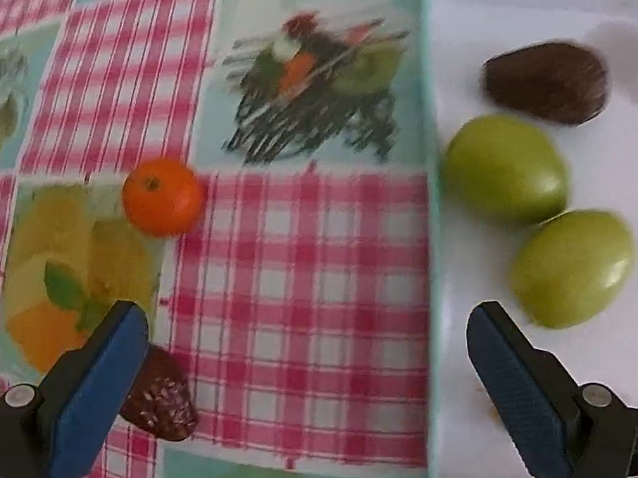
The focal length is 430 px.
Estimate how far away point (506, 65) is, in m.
0.164
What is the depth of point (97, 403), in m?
0.076
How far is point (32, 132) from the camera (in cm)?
24.0
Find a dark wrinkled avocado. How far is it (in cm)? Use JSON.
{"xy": [551, 80], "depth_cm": 15.0}
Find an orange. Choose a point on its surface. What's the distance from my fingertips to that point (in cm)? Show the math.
Where the fingertips would meet: pixel (308, 306), depth: about 12.9 cm
Orange: pixel (163, 195), depth: about 17.5 cm
Forward = object depth - fingertip depth = 17.5 - 12.9 = 4.6 cm
Right of the fingertips: about -6.0 cm
Down from the fingertips: about -3.3 cm
Total distance = sqrt(forward^2 + right^2 + down^2) = sqrt(4.6^2 + (-6.0)^2 + (-3.3)^2) = 8.2 cm
